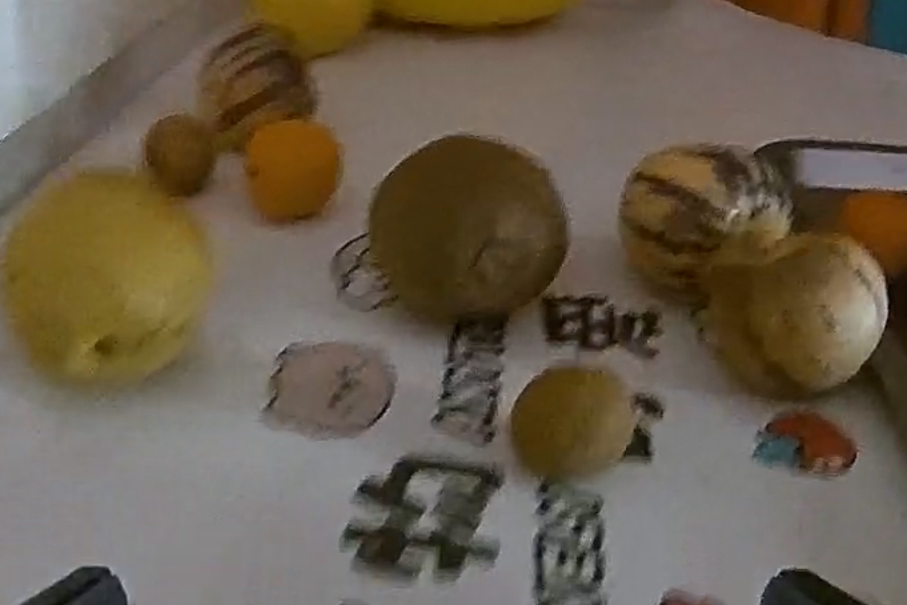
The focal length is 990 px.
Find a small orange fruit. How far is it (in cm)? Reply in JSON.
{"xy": [297, 161], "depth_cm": 32.1}
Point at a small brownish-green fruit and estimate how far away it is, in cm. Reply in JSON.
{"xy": [570, 421], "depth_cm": 22.4}
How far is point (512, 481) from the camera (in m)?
0.232
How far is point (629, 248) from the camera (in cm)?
30.1
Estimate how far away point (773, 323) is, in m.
0.249
